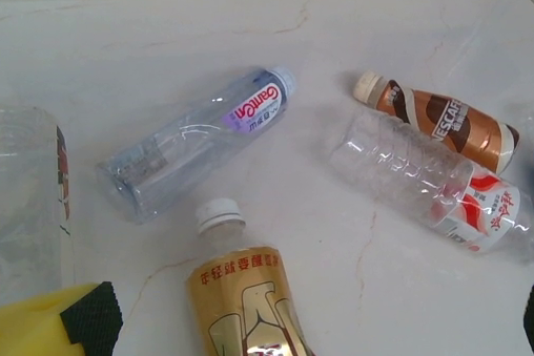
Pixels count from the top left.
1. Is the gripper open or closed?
The gripper appears to be open.
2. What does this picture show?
Several plastic drink bottles lie on a pale, marble-like surface, with a clear plastic container at the left and part of a yellow and black gripper at the lower left.
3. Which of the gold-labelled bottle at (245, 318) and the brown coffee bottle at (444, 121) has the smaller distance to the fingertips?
the gold-labelled bottle
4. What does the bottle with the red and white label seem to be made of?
It seems to be made of clear plastic.
